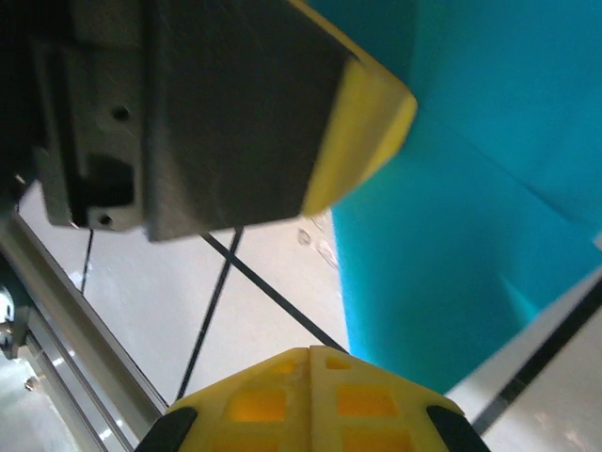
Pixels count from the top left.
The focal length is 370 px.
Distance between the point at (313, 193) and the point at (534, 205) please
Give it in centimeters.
5.3cm
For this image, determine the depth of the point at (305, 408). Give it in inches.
2.5in
